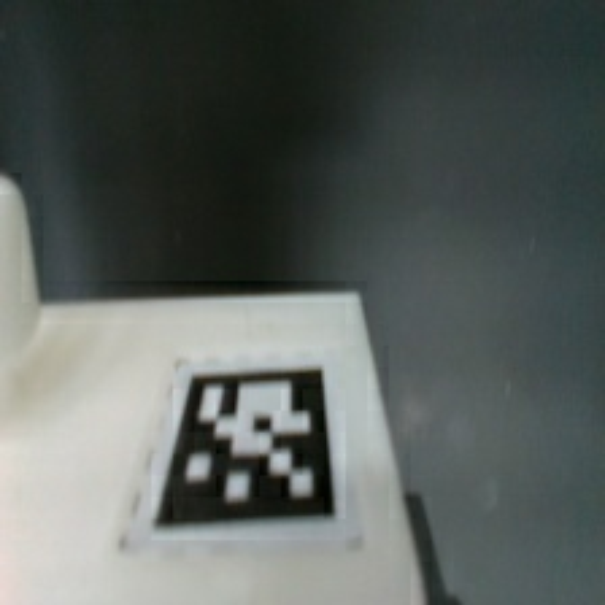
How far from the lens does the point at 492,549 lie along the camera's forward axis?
0.155 meters

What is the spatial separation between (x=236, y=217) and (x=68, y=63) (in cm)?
5.0

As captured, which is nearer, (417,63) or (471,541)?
(417,63)

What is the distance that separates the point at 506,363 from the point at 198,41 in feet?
0.349

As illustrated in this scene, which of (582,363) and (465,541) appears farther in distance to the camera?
(465,541)

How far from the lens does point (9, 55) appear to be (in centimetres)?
11.6

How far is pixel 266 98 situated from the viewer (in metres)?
0.117

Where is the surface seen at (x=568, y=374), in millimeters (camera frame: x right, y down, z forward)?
(82, 14, 135)

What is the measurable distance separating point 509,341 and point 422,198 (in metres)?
0.039

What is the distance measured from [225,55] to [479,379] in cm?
9.5

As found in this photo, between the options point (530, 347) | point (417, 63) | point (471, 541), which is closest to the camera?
point (417, 63)

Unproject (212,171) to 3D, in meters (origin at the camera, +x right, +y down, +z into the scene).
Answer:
(-0.027, -0.020, 0.122)

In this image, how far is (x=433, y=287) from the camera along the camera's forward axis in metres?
0.129

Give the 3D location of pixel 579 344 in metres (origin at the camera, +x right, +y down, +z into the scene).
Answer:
(0.084, 0.008, 0.132)

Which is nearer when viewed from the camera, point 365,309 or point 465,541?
point 365,309

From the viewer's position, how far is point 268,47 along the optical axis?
0.371ft

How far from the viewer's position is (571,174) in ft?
0.388

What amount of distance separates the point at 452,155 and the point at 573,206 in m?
0.036

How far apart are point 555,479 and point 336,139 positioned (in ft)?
0.329

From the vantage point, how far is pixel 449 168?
0.120 m

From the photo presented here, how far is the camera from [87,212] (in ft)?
0.416

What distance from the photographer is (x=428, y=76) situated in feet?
0.373

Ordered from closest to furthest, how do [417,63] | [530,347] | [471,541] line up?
1. [417,63]
2. [530,347]
3. [471,541]
